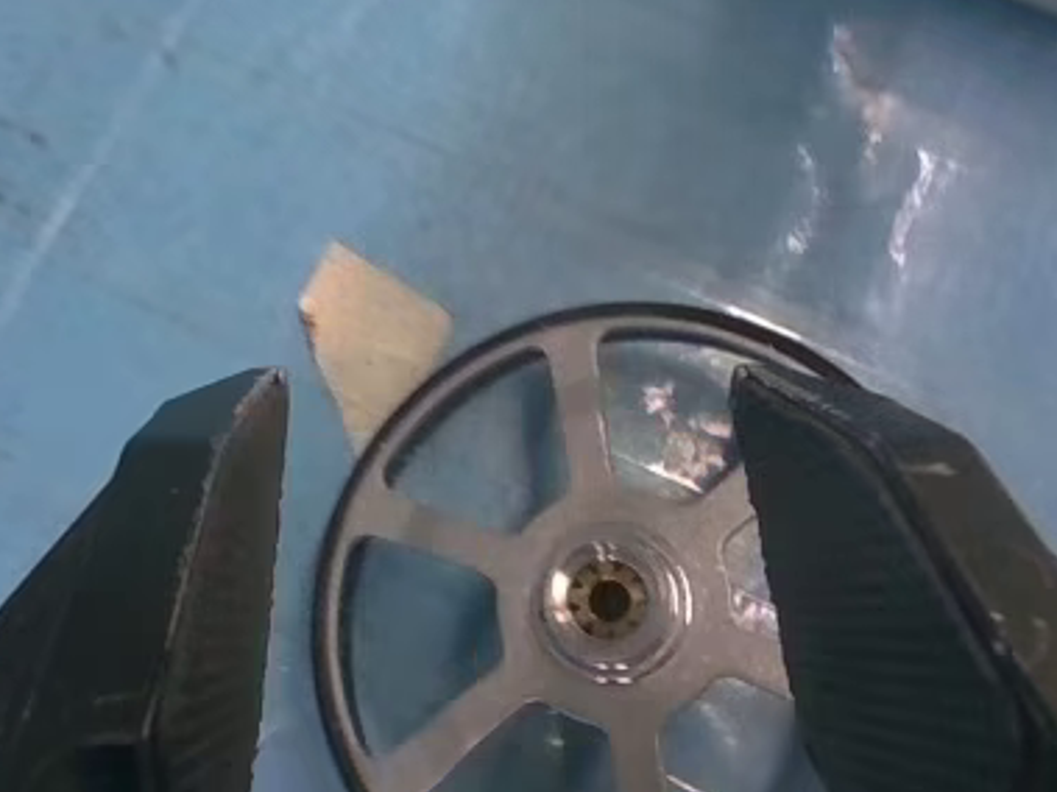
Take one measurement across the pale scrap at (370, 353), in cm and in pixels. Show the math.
Real size ≈ 2.5 cm
Edges: (302, 291), (411, 390)
Size in the image = √((411 − 302)² + (390 − 291)²) = 147 px
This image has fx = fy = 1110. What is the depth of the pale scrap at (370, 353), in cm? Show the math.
Depth = focal length × real size / size in the image = 1110 × 2.5 / 147 = 18.9 cm
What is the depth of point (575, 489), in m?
0.165
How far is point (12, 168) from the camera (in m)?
0.199
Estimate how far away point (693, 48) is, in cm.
18.9
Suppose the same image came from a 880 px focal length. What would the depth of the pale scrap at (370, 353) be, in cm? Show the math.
Depth = focal length × real size / size in the image = 880 × 2.5 / 147 = 15.0 cm
